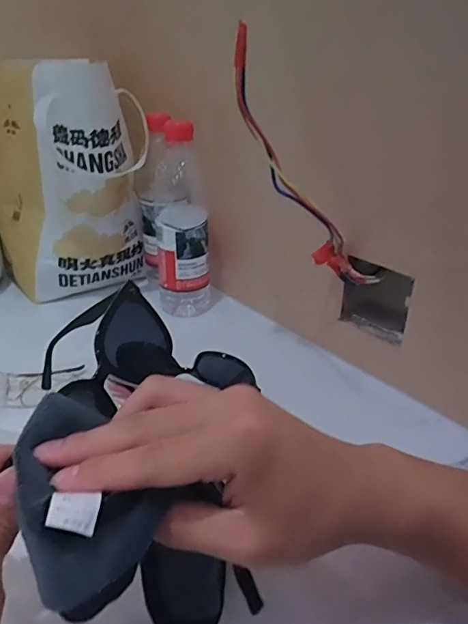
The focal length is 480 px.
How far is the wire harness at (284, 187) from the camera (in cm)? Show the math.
Edges: (237, 28), (375, 284)
Physical span ≈ 25.6 cm
Apparent span = √((375 − 237)² + (284 − 28)²) = 291 px
Distance = focal length × physical span / apparent span = 480 × 25.6 / 291 = 42.2 cm
